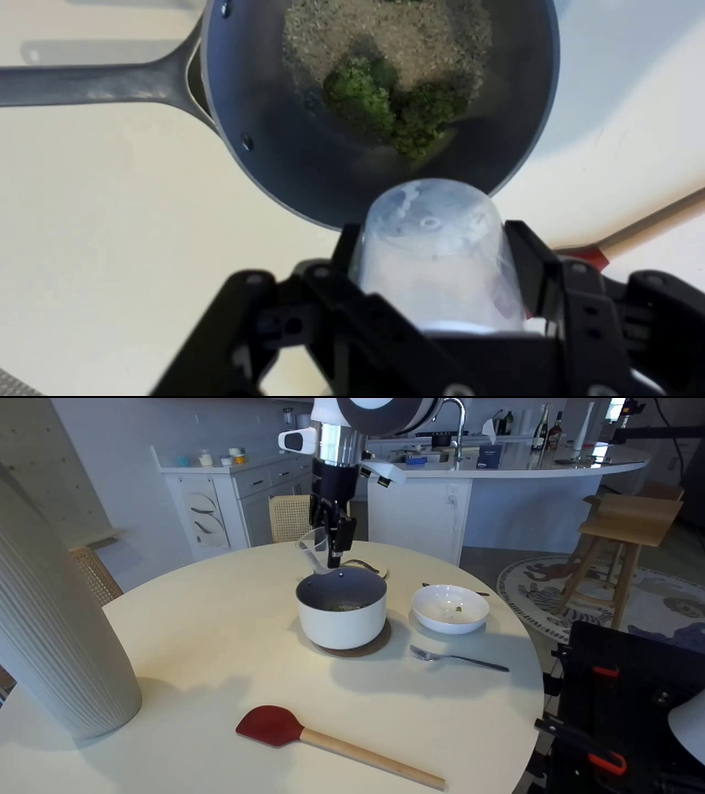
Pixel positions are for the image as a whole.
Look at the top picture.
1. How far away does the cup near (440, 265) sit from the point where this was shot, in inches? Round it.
5 in
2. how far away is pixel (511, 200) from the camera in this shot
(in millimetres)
383 mm
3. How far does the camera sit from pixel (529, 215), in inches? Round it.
15 in
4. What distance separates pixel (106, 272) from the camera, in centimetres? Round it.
50 cm
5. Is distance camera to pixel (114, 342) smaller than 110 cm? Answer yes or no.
Yes
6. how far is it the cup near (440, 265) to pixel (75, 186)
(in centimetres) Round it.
46 cm
